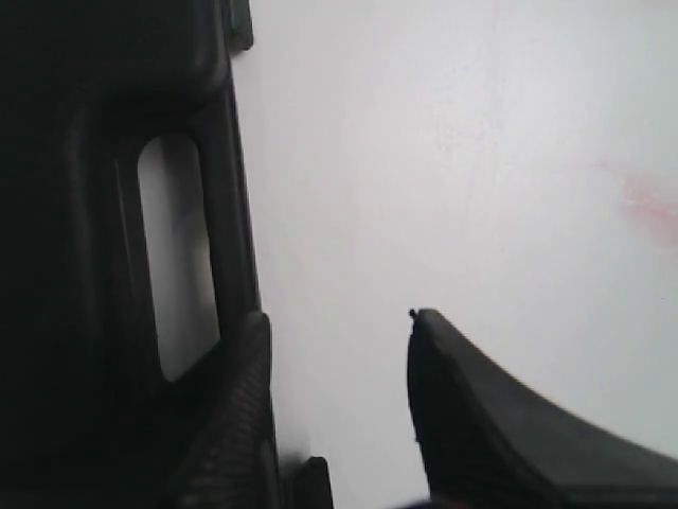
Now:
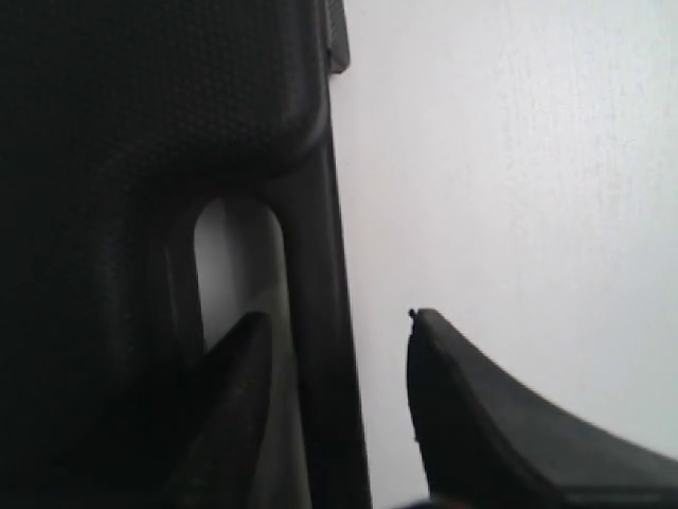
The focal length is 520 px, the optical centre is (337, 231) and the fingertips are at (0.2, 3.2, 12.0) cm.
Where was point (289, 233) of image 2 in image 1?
[203, 154]
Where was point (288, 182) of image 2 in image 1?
[200, 114]
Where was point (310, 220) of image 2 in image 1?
[217, 142]
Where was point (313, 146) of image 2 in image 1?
[217, 90]
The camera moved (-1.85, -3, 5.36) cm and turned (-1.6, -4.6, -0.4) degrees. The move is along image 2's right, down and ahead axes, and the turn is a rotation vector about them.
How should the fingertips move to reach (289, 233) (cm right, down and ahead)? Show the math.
Same point in image 1: (203, 154)
Lens distortion: small
Without the rotation = (203, 154) rotated by (1.6, 4.6, 0.4) degrees = (247, 140)
Disparity in y = 140 − 233 = -93 px
Pixels from centre = 140 − 231 = -91 px
Depth = (focal length × move down − pixels from centre × move ahead) ÷ disparity = (520 × (-3) − (-91) × 5.36) ÷ (-93) = (-1560 − (-487.76)) ÷ (-93) = -1072.24 ÷ (-93) = 11.5 cm
Right of the camera = (x − centre x) × depth ÷ focal length = (289 − 337) × 11.5 ÷ 520 = -1.1 cm
Down from the camera = (y − centre y) × depth ÷ focal length = (233 − 231) × 11.5 ÷ 520 = 0.0 cm
Offset = (right, down, depth) − fingertips = (-1.1, 0.0, 11.5) − (0.2, 3.2, 12.0) = (-1.3, -3.2, -0.5) cm
Is that point where the fingertips would close? no
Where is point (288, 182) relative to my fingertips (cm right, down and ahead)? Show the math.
Same point in image 1: (200, 114)
Lens distortion: small
Without the rotation = (200, 114) rotated by (1.6, 4.6, 0.4) degrees = (244, 100)
Disparity in y = 100 − 182 = -82 px
Pixels from centre = 100 − 231 = -131 px
Depth = (focal length × move down − pixels from centre × move ahead) ÷ disparity = (520 × (-3) − (-131) × 5.36) ÷ (-82) = (-1560 − (-702.16)) ÷ (-82) = -857.84 ÷ (-82) = 10.5 cm
Right of the camera = (x − centre x) × depth ÷ focal length = (288 − 337) × 10.5 ÷ 520 = -1.0 cm
Down from the camera = (y − centre y) × depth ÷ focal length = (182 − 231) × 10.5 ÷ 520 = -1.0 cm
Offset = (right, down, depth) − fingertips = (-1.0, -1.0, 10.5) − (0.2, 3.2, 12.0) = (-1.2, -4.2, -1.5) cm
Is that point where the fingertips would close? no
